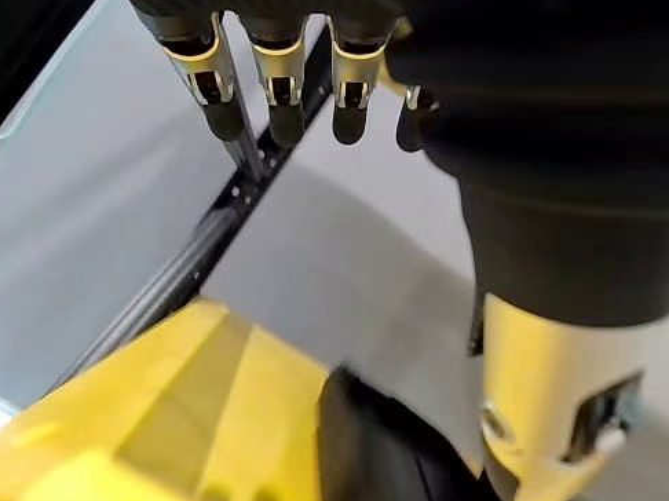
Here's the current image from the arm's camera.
(1) distance camera the point at <580, 318>
In cm, please.
Solution: 6.7 centimeters or so.
(2) Estimate depth: the point at <346, 472>. In cm, please.
Solution: The point at <346, 472> sits about 14.9 centimeters away.
(3) The point at <186, 25> is how far from the camera? In cm, please.
Solution: I'd say 10.7 centimeters.
